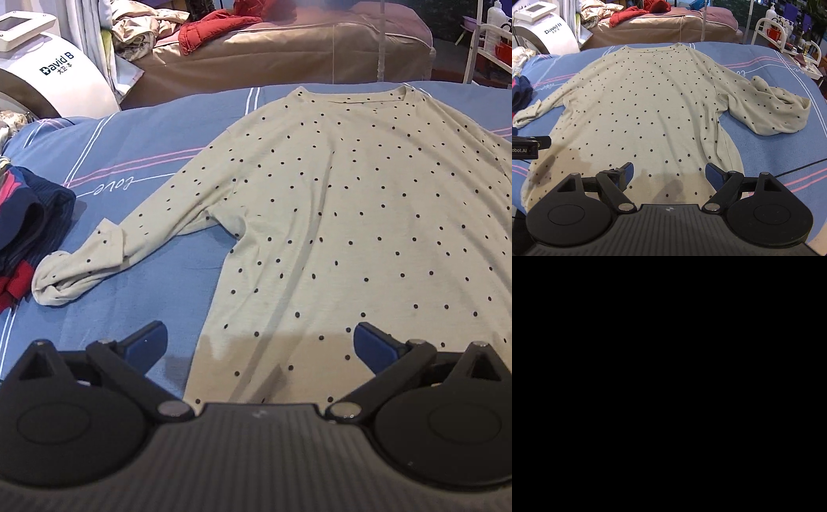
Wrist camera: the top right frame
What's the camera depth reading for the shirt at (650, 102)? 30.3 cm
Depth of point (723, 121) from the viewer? 27.2 cm
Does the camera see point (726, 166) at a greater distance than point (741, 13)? no
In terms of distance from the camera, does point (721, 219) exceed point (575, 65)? no
